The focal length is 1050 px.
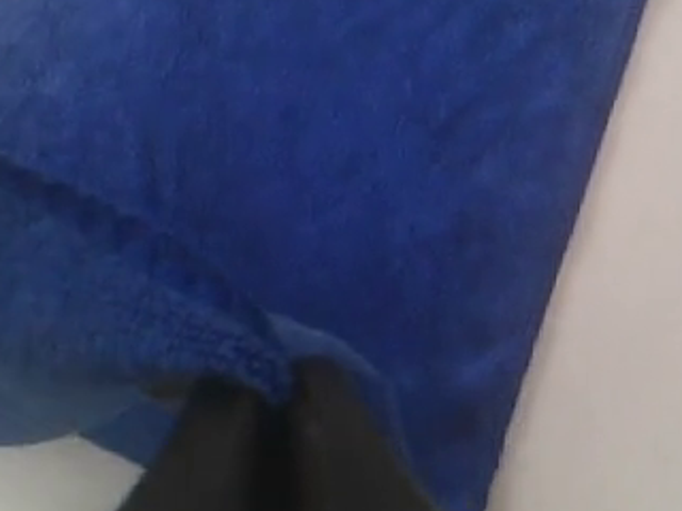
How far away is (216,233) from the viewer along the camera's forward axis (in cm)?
42.2

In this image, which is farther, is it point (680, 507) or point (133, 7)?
point (133, 7)

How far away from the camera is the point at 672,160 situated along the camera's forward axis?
0.41 metres

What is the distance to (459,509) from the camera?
14.70 inches

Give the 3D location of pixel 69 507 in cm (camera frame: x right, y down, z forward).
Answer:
(-10.3, 9.6, 40.0)

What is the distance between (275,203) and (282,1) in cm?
9.2

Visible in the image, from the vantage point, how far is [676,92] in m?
0.41

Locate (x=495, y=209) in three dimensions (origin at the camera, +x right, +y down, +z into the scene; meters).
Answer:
(0.058, -0.018, 0.403)

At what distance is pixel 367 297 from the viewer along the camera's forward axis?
0.40m

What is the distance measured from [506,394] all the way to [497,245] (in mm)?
55

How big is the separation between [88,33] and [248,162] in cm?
10.2

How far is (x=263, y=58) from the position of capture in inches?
17.36

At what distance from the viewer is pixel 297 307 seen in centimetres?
40.7

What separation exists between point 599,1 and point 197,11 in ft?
0.55

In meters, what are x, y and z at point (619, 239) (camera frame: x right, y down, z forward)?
(0.103, -0.006, 0.400)

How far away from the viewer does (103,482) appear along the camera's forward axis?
399 millimetres

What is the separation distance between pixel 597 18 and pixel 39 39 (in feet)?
0.80

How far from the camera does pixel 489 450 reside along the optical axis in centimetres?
38.0

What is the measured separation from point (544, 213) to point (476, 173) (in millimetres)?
30
